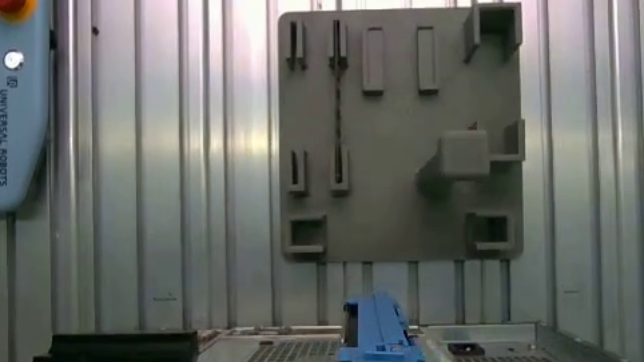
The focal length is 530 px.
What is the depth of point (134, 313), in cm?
46.6
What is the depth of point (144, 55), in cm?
47.0
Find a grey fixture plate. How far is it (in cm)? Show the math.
Position in the image: (428, 83)
Edges: (397, 10), (405, 259)
Size in the image = √((405 − 397)² + (259 − 10)²) = 249 px
True size ≈ 21.5 cm
Depth = focal length × true size ÷ size in the image = 530 × 21.5 ÷ 249 = 45.8 cm
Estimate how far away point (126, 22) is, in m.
0.471
